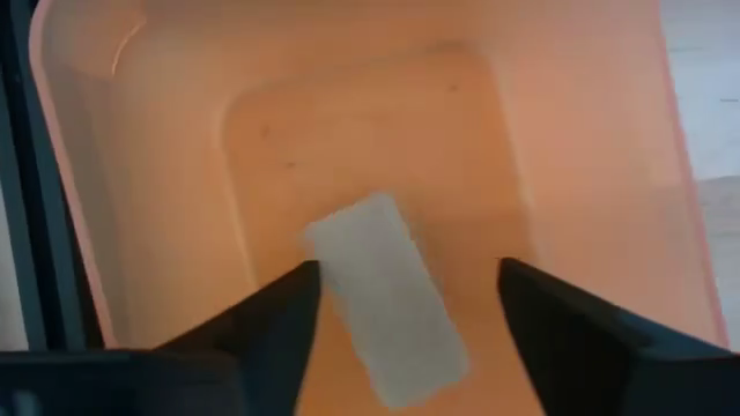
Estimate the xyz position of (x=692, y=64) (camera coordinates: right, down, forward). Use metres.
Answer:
(0.123, -0.057, 0.143)

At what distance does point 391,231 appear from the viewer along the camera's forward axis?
126 millimetres

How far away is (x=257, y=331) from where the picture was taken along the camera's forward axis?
6.6 centimetres

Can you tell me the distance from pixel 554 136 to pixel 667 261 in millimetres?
66

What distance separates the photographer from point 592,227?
0.475 feet

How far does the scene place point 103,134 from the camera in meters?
0.139

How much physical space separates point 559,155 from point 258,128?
0.117 meters

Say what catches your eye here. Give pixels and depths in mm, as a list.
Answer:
- pale-looking block [387,294]: 126 mm

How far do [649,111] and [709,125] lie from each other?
24 mm

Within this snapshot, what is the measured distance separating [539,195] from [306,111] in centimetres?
9.6

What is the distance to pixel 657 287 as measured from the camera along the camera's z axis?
145 millimetres

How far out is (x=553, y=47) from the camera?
0.471 feet

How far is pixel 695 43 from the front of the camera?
143 millimetres

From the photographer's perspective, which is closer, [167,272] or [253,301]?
[253,301]

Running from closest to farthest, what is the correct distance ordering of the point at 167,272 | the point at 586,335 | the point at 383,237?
the point at 586,335
the point at 383,237
the point at 167,272

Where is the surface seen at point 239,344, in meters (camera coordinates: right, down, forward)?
(-0.022, 0.022, 0.061)

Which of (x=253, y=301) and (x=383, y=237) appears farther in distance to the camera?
(x=383, y=237)

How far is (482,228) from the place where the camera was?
0.145 metres
